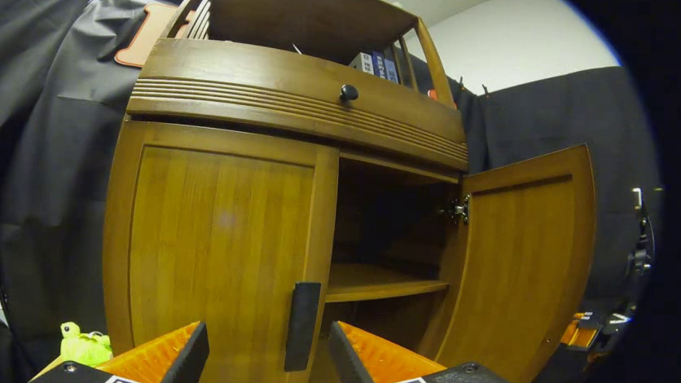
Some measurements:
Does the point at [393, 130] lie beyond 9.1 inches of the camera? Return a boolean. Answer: true
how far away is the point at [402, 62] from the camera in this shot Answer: 68.9 centimeters
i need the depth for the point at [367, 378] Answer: 8.0 centimeters
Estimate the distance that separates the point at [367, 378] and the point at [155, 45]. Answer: 43.0 centimeters
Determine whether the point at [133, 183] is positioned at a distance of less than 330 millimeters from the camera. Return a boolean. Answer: true
